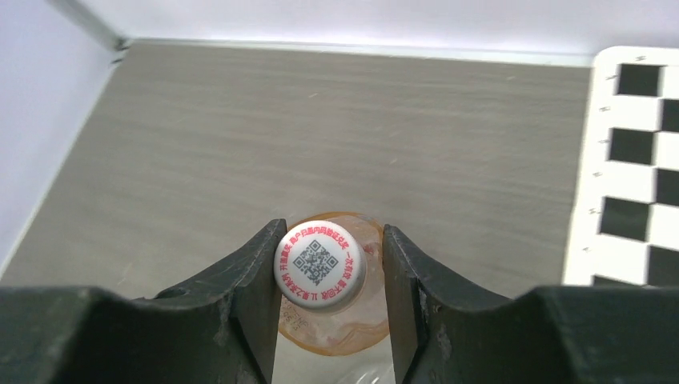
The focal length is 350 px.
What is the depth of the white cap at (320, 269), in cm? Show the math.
Physical size ≈ 3.0 cm
Endpoints: (320, 221), (320, 310)
Size in pixels = 310 − 221 = 89 px
Distance from the camera = focal length × physical size ÷ size in pixels = 350 × 3.0 ÷ 89 = 11.8 cm
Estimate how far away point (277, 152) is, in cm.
45.7
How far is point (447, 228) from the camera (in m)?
0.357
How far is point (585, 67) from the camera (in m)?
0.370
